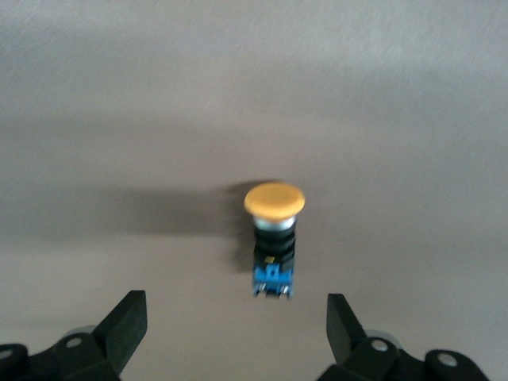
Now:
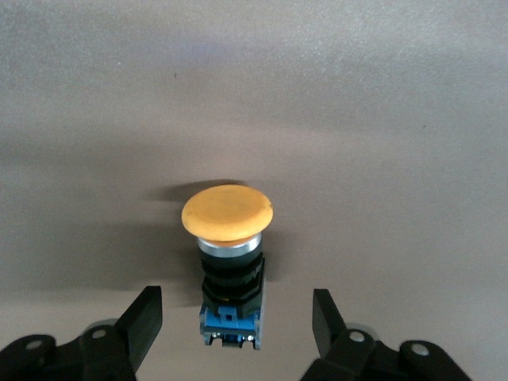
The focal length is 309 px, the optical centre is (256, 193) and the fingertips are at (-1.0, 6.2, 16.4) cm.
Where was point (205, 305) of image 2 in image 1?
[256, 263]
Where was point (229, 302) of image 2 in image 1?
[273, 263]
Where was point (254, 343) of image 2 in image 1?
[288, 294]
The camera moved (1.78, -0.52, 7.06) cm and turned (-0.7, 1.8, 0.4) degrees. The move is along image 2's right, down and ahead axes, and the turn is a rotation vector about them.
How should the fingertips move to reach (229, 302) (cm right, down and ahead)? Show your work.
In image 1: (273, 263)
Lens distortion: small
Without the rotation = (273, 263) rotated by (0.7, -1.8, -0.4) degrees = (264, 259)
Disparity in y = 259 − 302 = -43 px
Pixels from centre = 259 − 193 = 66 px
Depth = (focal length × move down − pixels from centre × move ahead) / disparity = (309 × (-0.52) − 66 × 7.06) / (-43) = (-160.68 − 465.96) / (-43) = -626.64 / (-43) = 14.6 cm
Right of the camera = (x − centre x) × depth / focal length = (229 − 256) × 14.6 / 309 = -1.3 cm
Down from the camera = (y − centre y) × depth / focal length = (302 − 193) × 14.6 / 309 = 5.2 cm
From the fingertips = (right, down, depth) − fingertips = (-1.3, 5.2, 14.6) − (-1.0, 6.2, 16.4) = (-0.3, -1.0, -1.8) cm
Is that point where the fingertips would close? maybe
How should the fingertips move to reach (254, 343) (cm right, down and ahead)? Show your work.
In image 1: (288, 294)
Lens distortion: small
Without the rotation = (288, 294) rotated by (0.7, -1.8, -0.4) degrees = (279, 289)
Disparity in y = 289 − 343 = -54 px
Pixels from centre = 289 − 193 = 96 px
Depth = (focal length × move down − pixels from centre × move ahead) / disparity = (309 × (-0.52) − 96 × 7.06) / (-54) = (-160.68 − 677.76) / (-54) = -838.44 / (-54) = 15.5 cm
Right of the camera = (x − centre x) × depth / focal length = (254 − 256) × 15.5 / 309 = -0.1 cm
Down from the camera = (y − centre y) × depth / focal length = (343 − 193) × 15.5 / 309 = 7.5 cm
From the fingertips = (right, down, depth) − fingertips = (-0.1, 7.5, 15.5) − (-1.0, 6.2, 16.4) = (0.9, 1.3, -0.9) cm
Is that point where the fingertips would close? maybe
